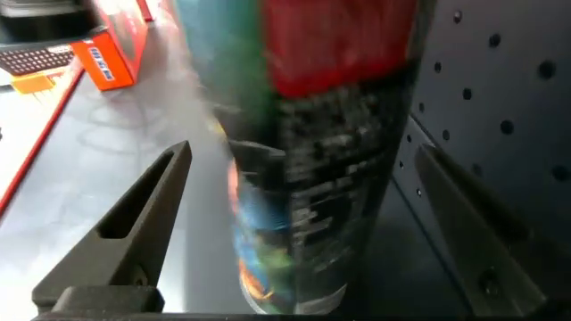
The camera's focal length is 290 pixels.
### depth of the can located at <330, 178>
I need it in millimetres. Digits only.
78

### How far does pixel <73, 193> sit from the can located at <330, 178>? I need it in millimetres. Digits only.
232

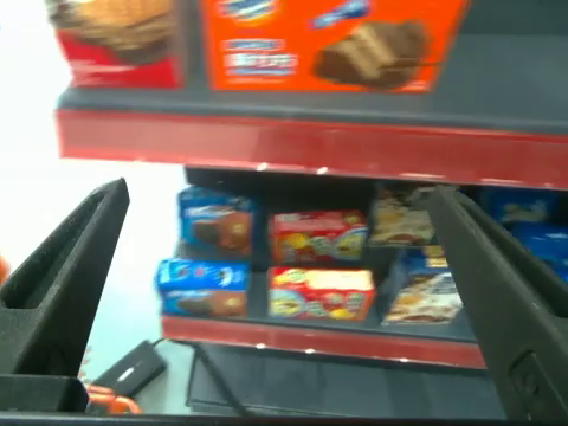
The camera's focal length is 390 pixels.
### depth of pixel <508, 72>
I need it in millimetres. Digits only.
287

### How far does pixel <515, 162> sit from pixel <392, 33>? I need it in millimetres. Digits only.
117

